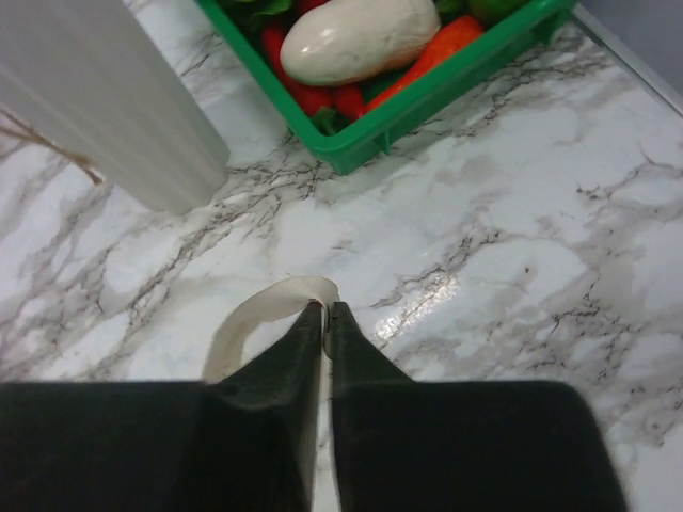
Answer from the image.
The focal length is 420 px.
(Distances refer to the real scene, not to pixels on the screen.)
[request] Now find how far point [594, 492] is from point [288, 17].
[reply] 35.8 cm
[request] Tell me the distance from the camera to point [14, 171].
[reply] 35.8 cm
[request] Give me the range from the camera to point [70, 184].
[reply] 34.7 cm
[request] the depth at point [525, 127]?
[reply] 30.8 cm
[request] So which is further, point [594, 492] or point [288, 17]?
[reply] point [288, 17]
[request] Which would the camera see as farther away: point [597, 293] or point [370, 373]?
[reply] point [597, 293]
